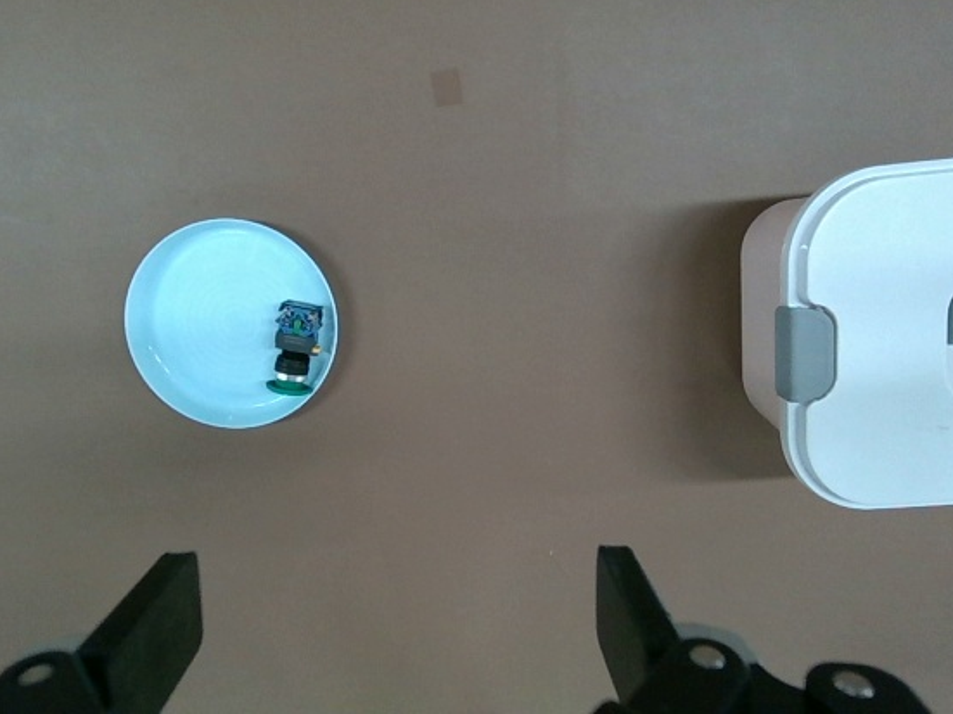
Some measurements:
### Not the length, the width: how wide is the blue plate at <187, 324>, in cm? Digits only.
18.6

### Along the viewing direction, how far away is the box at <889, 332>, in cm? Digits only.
43.9

